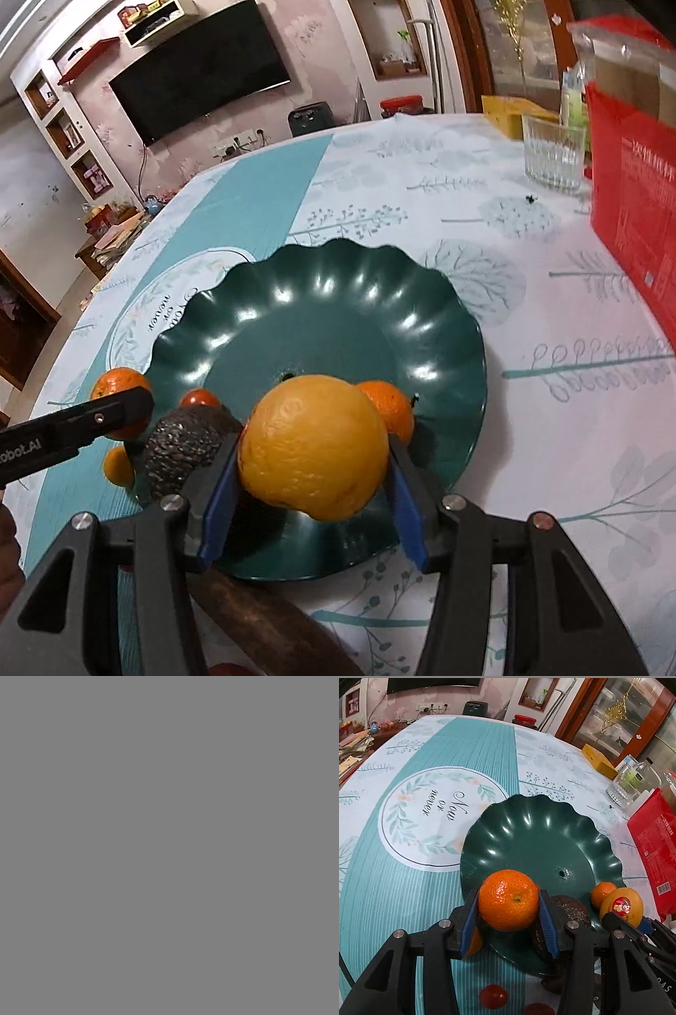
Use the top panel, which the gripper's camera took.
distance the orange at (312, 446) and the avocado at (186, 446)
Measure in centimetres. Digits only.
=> 7.4
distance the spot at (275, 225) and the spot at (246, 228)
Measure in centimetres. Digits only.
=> 4.5
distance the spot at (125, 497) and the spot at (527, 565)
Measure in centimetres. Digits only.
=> 25.1
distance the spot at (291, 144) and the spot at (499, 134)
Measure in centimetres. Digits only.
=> 42.2
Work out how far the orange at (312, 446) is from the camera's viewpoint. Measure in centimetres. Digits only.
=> 8.9
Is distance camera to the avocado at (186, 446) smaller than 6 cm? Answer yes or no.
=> no
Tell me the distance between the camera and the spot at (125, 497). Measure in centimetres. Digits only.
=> 17.9
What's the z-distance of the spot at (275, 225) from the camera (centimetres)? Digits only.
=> 35.4
